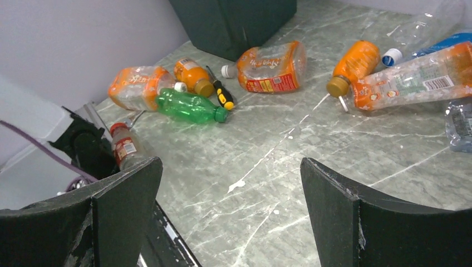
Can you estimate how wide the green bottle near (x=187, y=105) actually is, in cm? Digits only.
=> 5.7
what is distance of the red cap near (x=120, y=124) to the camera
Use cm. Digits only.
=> 54.9
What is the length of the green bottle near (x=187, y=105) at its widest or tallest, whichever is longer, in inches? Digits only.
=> 6.5
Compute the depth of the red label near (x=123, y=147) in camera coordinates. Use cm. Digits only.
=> 47.1
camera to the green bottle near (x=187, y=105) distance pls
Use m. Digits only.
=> 0.508
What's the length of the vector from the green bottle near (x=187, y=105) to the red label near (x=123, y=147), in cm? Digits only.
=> 15.0
